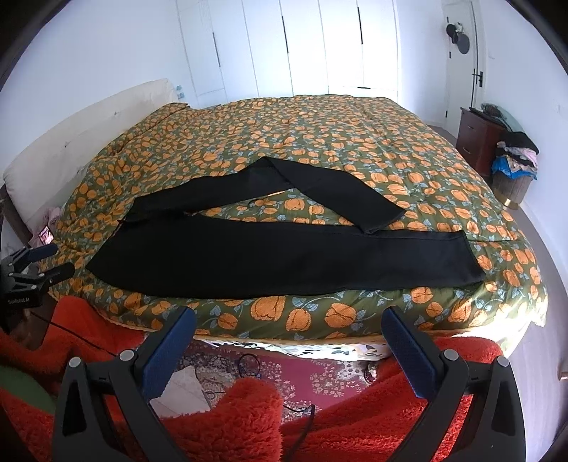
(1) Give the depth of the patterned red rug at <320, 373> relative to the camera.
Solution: 596 mm or so.
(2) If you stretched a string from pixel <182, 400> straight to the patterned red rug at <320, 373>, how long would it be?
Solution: Straight line: 494 mm.
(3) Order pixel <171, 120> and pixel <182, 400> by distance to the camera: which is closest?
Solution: The nearer one is pixel <182, 400>.
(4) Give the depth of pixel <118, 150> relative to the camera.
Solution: Somewhere near 793 mm.
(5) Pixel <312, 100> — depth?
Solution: Estimated at 1201 mm.
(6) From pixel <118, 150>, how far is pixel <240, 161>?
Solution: That's roughly 790 mm.
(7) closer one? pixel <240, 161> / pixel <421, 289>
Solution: Looks like pixel <421, 289>.
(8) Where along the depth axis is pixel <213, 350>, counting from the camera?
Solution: I'd say 678 mm.
